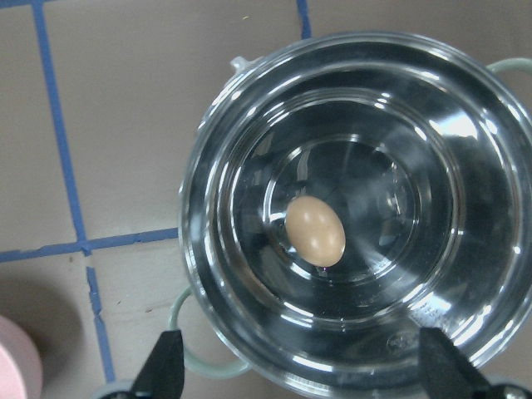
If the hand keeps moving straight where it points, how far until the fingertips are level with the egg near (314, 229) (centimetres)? About 15.6 cm.
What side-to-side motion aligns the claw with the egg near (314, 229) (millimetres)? For the egg near (314, 229): 24 mm to the right.
